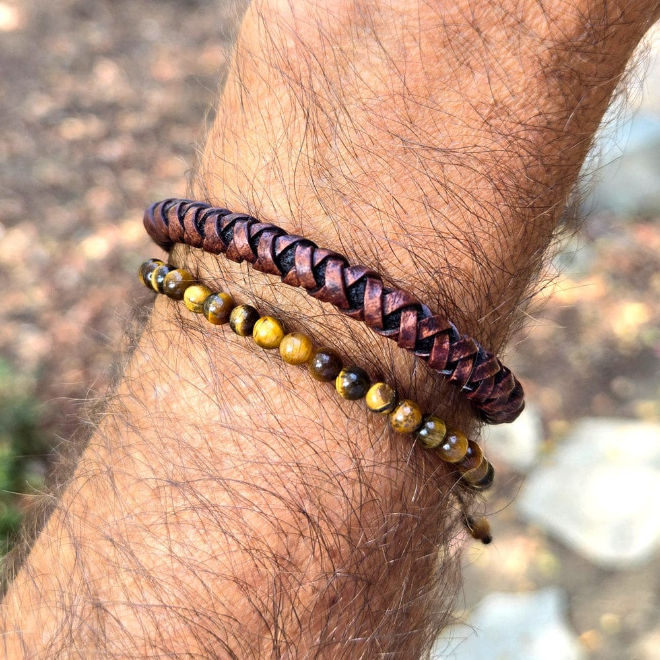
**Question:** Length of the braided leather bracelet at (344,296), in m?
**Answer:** I make the braided leather bracelet at (344,296) about 0.074 m.

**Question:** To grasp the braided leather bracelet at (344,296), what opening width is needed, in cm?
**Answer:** About 0.9 cm, judging by the image.

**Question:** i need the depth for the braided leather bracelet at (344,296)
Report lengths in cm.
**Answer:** Roughly 18.6 cm.

